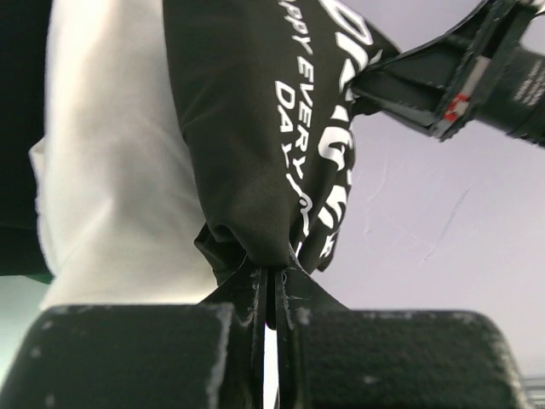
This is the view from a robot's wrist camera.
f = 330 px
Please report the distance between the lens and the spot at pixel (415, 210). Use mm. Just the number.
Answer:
490
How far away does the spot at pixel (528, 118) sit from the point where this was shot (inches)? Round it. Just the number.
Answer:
9
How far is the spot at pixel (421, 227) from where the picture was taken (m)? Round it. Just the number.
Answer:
0.51
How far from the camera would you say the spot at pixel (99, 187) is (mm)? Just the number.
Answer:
154
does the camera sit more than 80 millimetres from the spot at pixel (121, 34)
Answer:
Yep.
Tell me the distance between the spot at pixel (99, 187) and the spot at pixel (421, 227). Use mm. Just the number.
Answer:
470
